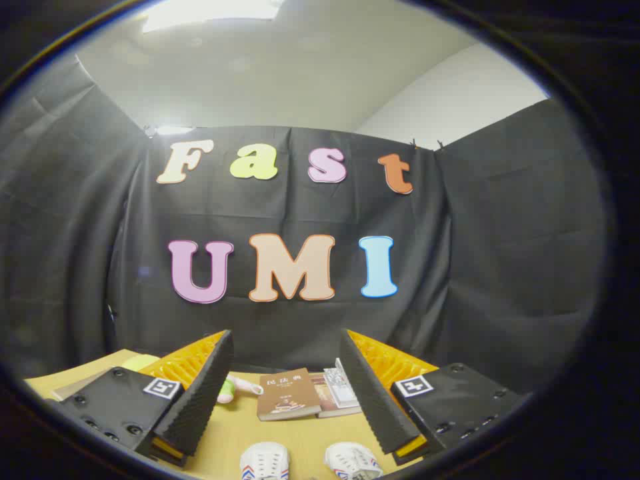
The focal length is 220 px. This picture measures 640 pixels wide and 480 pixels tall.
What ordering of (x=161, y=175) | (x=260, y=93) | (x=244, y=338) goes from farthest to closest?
(x=260, y=93), (x=161, y=175), (x=244, y=338)

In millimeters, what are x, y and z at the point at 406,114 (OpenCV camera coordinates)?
(841, -1326, 1590)

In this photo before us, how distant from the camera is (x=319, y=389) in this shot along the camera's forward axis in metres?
0.52

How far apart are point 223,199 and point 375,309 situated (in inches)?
36.14

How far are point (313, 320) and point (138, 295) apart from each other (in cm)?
83.1

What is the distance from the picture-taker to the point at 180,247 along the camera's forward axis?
86.1cm

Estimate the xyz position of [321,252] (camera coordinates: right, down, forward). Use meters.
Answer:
(0.008, 0.061, 0.955)

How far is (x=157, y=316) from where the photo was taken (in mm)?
730

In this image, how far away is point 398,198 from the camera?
1112 mm

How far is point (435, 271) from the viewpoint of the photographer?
1.01 meters

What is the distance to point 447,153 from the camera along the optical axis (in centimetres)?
110.9

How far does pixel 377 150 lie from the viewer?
1.19 m

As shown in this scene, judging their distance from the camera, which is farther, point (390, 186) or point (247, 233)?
point (390, 186)

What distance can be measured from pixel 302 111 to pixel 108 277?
2584mm

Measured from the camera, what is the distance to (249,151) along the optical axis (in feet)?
3.44

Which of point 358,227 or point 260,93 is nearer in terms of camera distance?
point 358,227

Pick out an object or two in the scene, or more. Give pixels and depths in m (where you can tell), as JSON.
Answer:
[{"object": "brown book", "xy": [287, 395], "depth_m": 0.453}, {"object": "tan table", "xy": [287, 437]}]

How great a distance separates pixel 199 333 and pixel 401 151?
1584 millimetres
